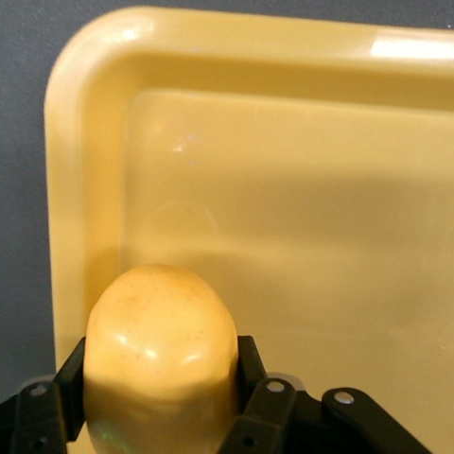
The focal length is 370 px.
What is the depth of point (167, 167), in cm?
16.5
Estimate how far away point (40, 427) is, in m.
0.089
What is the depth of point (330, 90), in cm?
15.2
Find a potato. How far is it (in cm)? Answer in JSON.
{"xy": [158, 355], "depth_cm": 11.5}
